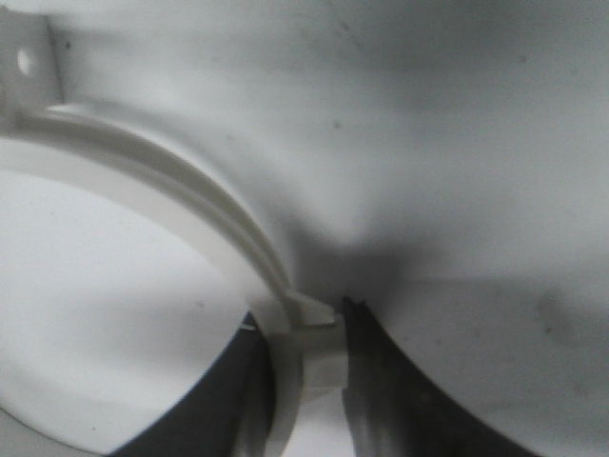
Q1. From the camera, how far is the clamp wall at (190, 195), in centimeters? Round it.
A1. It's about 9 centimeters away.

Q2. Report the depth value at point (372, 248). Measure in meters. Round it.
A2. Its depth is about 0.12 meters.

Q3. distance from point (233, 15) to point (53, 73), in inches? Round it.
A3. It's about 2 inches.

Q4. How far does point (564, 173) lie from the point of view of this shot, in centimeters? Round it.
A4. It's about 11 centimeters away.

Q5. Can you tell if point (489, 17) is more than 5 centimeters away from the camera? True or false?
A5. True.

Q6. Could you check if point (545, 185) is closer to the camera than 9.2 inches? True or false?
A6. True.

